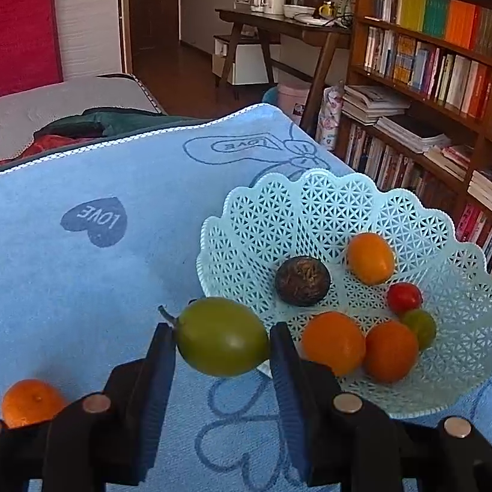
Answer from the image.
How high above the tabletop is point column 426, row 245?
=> 2.6 cm
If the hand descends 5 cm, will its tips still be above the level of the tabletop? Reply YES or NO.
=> YES
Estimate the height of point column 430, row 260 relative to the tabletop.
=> 2.2 cm
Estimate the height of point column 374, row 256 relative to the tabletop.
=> 2.7 cm
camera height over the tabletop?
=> 21.1 cm
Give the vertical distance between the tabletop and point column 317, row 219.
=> 2.1 cm
